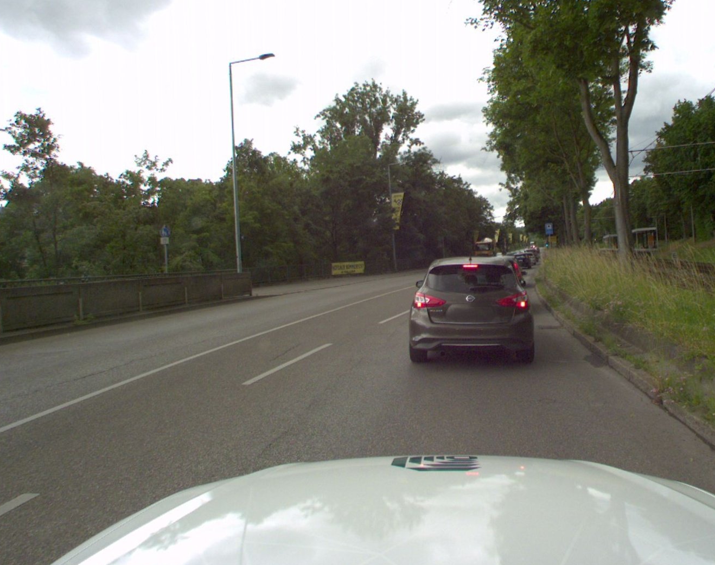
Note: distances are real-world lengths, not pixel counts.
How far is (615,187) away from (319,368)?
33.7 feet

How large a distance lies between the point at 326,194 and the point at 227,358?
38513 millimetres

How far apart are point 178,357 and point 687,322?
729 centimetres

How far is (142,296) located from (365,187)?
3249cm

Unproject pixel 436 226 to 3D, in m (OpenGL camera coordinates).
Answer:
(9.57, 6.47, -61.03)

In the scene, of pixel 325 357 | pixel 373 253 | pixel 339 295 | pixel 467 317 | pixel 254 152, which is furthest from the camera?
pixel 373 253

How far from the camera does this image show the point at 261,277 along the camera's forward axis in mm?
33627

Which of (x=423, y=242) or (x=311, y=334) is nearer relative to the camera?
(x=311, y=334)

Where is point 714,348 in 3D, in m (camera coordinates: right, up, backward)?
(3.53, -0.66, -4.80)

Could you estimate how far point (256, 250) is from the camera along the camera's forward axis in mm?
34624

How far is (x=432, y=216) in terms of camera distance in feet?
201

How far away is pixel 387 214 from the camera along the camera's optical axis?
46.0 metres

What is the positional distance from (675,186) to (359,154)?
1165 inches

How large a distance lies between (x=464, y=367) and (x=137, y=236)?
91.3 feet

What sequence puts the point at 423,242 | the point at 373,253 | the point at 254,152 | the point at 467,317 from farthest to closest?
the point at 423,242 → the point at 373,253 → the point at 254,152 → the point at 467,317

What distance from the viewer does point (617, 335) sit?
7.78 metres

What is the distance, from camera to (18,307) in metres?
12.0

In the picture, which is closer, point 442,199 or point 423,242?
point 423,242

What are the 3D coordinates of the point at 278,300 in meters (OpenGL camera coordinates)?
(-2.82, -0.63, -20.33)

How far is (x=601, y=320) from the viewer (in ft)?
29.3

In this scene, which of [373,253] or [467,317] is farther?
[373,253]

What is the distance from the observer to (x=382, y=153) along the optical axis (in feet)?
182

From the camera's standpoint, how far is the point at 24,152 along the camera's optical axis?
23.1 m
